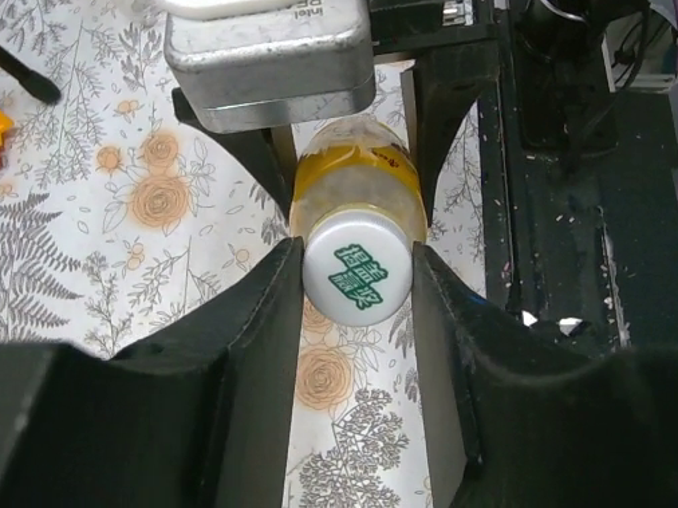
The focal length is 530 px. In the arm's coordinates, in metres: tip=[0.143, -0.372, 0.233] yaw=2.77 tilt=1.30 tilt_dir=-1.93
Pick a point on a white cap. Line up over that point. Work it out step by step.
White cap: at (357, 263)
Going straight down, the gripper lands at: (358, 254)
Offset right in the image ≈ -0.001 m
Offset up in the image ≈ -0.007 m
Image right, in the arm's axes = (cos(yaw), sin(yaw)) = (cos(2.77), sin(2.77)) = (-0.932, 0.363)
Image up, in the arm's axes = (-sin(yaw), cos(yaw)) = (-0.363, -0.932)
Move = offset right × image right + offset up × image up = -0.001 × (-0.932, 0.363) + (-0.007) × (-0.363, -0.932) = (0.003, 0.006) m
Target = tip + move = (0.143, -0.372) + (0.003, 0.006) = (0.146, -0.366) m
Distance to move = √(0.003² + 0.006²) = 0.007 m
Lined up already (within 0.02 m)? 0.007 < 0.02, so yes
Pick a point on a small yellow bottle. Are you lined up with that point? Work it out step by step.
Small yellow bottle: at (357, 209)
Going straight down, the gripper lands at: (358, 254)
Offset right in the image ≈ -0.001 m
Offset up in the image ≈ 0.007 m
Image right, in the arm's axes = (cos(yaw), sin(yaw)) = (cos(2.77), sin(2.77)) = (-0.932, 0.363)
Image up, in the arm's axes = (-sin(yaw), cos(yaw)) = (-0.363, -0.932)
Move = offset right × image right + offset up × image up = -0.001 × (-0.932, 0.363) + 0.007 × (-0.363, -0.932) = (-0.002, -0.007) m
Target = tip + move = (0.143, -0.372) + (-0.002, -0.007) = (0.141, -0.379) m
Distance to move = √((-0.002)² + (-0.007)²) = 0.007 m
Lined up (within 0.02 m)? 0.007 < 0.02, so yes
